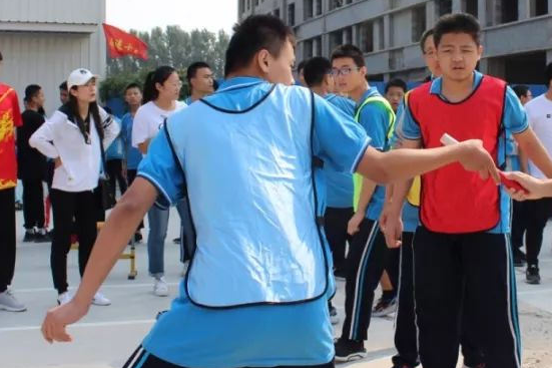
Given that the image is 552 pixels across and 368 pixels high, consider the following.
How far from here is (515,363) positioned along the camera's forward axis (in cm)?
398

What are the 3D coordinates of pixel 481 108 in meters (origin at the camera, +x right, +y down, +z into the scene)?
(1.09, -0.40, 4.09)

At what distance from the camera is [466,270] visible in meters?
4.13

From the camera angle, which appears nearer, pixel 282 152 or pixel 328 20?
pixel 282 152

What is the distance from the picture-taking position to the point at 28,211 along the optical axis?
11.4m

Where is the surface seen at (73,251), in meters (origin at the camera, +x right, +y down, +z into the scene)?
(-2.67, 0.87, 10.78)

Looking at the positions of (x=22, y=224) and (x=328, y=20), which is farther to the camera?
(x=328, y=20)

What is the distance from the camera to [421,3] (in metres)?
39.7

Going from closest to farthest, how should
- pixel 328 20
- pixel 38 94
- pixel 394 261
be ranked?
1. pixel 394 261
2. pixel 38 94
3. pixel 328 20

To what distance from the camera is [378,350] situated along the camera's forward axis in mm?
5549

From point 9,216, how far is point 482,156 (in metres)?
5.07

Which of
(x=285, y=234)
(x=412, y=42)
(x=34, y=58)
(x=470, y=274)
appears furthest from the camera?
(x=412, y=42)

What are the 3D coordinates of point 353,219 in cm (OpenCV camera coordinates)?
(53, 24, 537)

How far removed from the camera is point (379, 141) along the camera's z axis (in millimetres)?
5698

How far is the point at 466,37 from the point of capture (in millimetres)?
4058

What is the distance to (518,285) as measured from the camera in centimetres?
778

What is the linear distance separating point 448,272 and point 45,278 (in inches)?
225

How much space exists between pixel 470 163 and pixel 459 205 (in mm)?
1116

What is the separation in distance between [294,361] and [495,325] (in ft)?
6.17

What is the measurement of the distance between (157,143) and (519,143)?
7.84 ft

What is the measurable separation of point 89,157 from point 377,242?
9.30 feet

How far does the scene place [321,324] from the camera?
2.45 m

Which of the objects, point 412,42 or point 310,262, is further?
point 412,42
